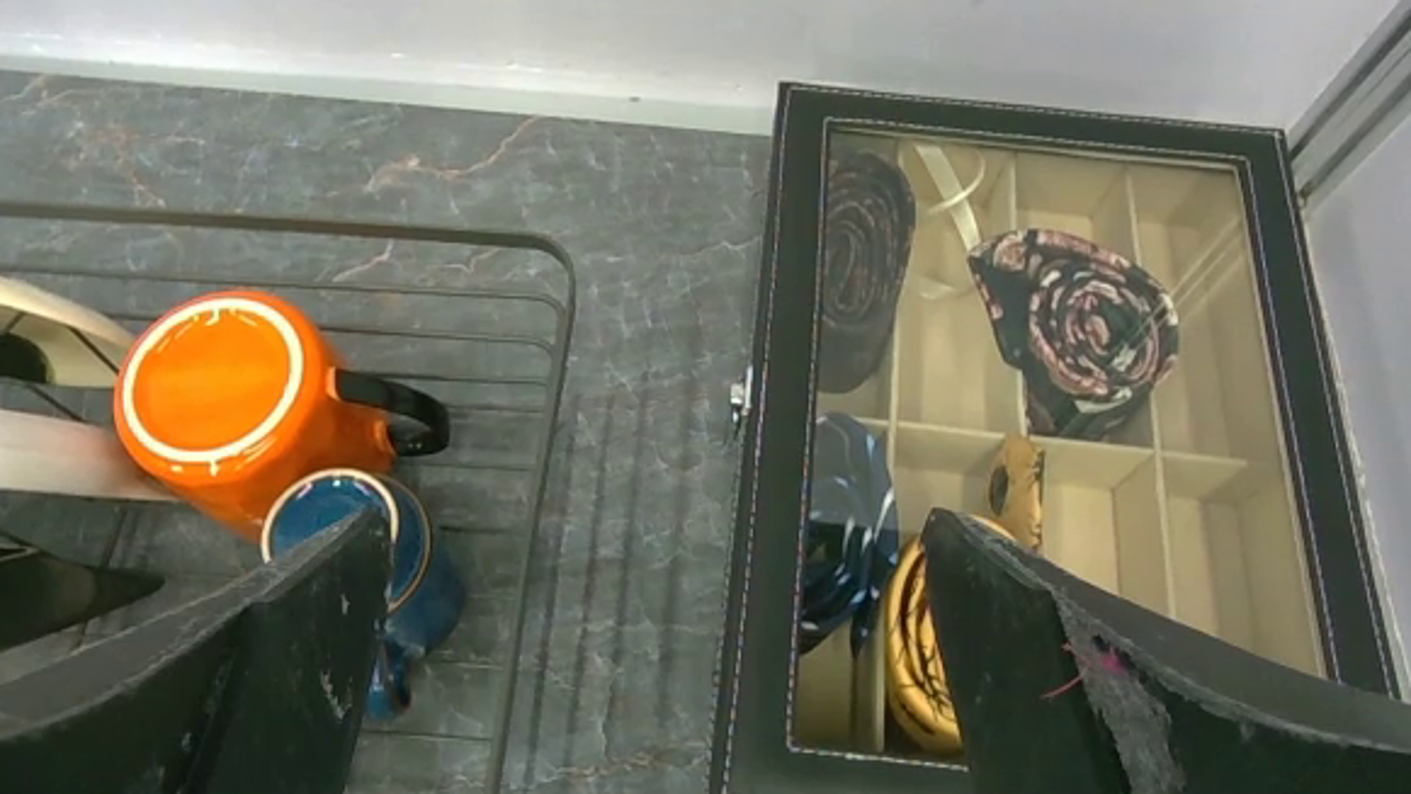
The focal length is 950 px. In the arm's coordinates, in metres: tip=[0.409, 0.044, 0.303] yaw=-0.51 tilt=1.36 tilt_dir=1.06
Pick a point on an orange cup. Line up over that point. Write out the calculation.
Orange cup: pixel (239, 401)
Going straight down, the gripper lands at: (669, 773)
Offset right in the picture ≈ -0.162 m
Offset up in the picture ≈ 0.120 m
Picture right, in the arm's axes = (cos(yaw), sin(yaw)) = (cos(-0.51), sin(-0.51)) = (0.873, -0.488)
Picture up, in the arm's axes = (-sin(yaw), cos(yaw)) = (0.488, 0.873)
Move = offset right * picture right + offset up * picture up = -0.162 * (0.873, -0.488) + 0.120 * (0.488, 0.873) = (-0.083, 0.184) m
Target = tip + move = (0.409, 0.044) + (-0.083, 0.184) = (0.326, 0.228) m
Distance to move = sqrt((-0.083)^2 + 0.184^2) = 0.202 m
Lined up to begin with (within 0.02 m)? 0.202 >= 0.02, so no
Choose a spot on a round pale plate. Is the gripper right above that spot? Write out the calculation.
Round pale plate: pixel (71, 365)
Going straight down, the gripper lands at: (669, 773)
Offset right in the picture ≈ -0.289 m
Offset up in the picture ≈ 0.182 m
Picture right, in the arm's axes = (cos(yaw), sin(yaw)) = (cos(-0.51), sin(-0.51)) = (0.873, -0.488)
Picture up, in the arm's axes = (-sin(yaw), cos(yaw)) = (0.488, 0.873)
Move = offset right * picture right + offset up * picture up = -0.289 * (0.873, -0.488) + 0.182 * (0.488, 0.873) = (-0.163, 0.300) m
Target = tip + move = (0.409, 0.044) + (-0.163, 0.300) = (0.246, 0.344) m
Distance to move = sqrt((-0.163)^2 + 0.300^2) = 0.341 m
Lined up (within 0.02 m)? 0.341 >= 0.02, so no
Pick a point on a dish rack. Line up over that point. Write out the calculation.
Dish rack: pixel (448, 312)
Going straight down, the gripper lands at: (669, 773)
Offset right in the picture ≈ -0.116 m
Offset up in the picture ≈ 0.230 m
Picture right, in the arm's axes = (cos(yaw), sin(yaw)) = (cos(-0.51), sin(-0.51)) = (0.873, -0.488)
Picture up, in the arm's axes = (-sin(yaw), cos(yaw)) = (0.488, 0.873)
Move = offset right * picture right + offset up * picture up = -0.116 * (0.873, -0.488) + 0.230 * (0.488, 0.873) = (0.011, 0.257) m
Target = tip + move = (0.409, 0.044) + (0.011, 0.257) = (0.420, 0.301) m
Distance to move = sqrt(0.011^2 + 0.257^2) = 0.257 m
Lined up to begin with (within 0.02 m)? 0.257 >= 0.02, so no
